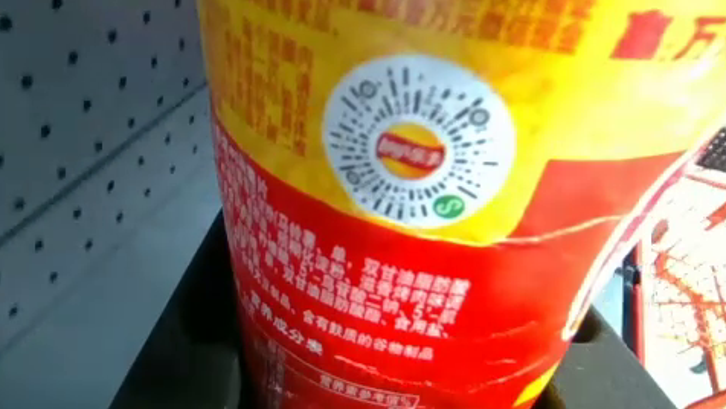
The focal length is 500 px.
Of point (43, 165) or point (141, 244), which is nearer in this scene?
point (43, 165)

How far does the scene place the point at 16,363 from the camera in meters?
0.223

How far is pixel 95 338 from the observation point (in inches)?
9.40

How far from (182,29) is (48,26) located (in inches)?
3.38

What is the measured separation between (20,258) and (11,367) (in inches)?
2.05

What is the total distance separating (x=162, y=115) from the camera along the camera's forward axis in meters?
0.283

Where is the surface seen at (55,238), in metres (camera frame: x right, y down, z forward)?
(-0.153, 0.017, 0.237)

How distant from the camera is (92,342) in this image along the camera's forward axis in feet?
0.776

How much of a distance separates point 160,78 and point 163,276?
11.0cm

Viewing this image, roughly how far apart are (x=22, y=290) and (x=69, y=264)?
27 mm

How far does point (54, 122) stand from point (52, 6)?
1.93 inches

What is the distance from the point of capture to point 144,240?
0.284 meters

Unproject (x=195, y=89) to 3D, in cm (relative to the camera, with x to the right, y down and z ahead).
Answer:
(-10.3, -7.1, 30.4)

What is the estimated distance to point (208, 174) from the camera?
0.332m

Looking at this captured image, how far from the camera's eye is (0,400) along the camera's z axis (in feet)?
0.691

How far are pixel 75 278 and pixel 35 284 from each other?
0.024m

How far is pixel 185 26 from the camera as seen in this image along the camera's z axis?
0.273m

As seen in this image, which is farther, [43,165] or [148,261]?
[148,261]

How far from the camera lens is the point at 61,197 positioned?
23.2 centimetres

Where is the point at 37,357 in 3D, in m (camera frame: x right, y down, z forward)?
(-0.156, 0.074, 0.227)
